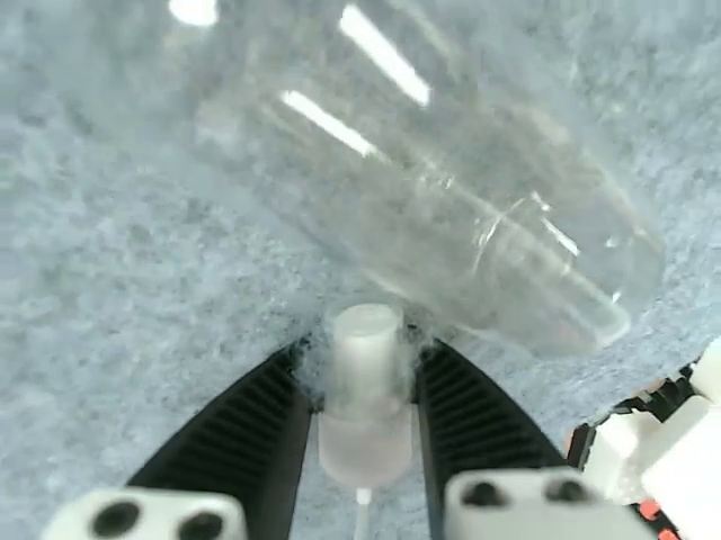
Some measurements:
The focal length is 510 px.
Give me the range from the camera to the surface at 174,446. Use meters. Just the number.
0.091
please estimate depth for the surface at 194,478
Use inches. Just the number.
3.4
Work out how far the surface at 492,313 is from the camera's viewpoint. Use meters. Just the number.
0.145
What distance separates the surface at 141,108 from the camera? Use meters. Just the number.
0.081
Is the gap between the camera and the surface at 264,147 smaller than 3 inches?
No.
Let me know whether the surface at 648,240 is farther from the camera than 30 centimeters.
No.
